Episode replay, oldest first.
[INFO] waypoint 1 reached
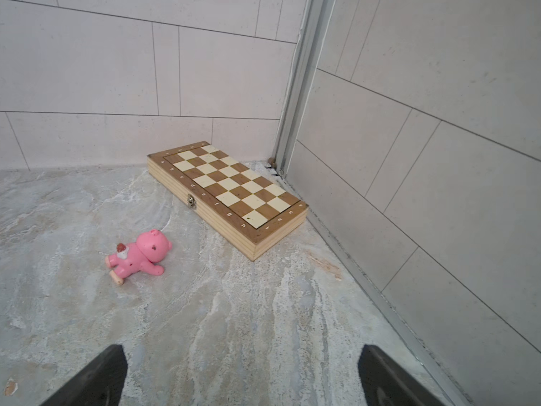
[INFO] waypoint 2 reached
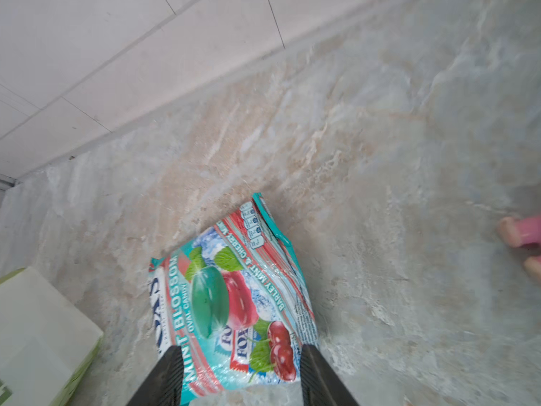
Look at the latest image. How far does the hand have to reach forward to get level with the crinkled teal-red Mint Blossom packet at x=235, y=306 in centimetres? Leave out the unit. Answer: 7.9
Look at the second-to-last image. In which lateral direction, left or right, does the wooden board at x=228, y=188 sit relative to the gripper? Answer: left
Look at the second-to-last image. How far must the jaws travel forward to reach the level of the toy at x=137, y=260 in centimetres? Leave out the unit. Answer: 14.5
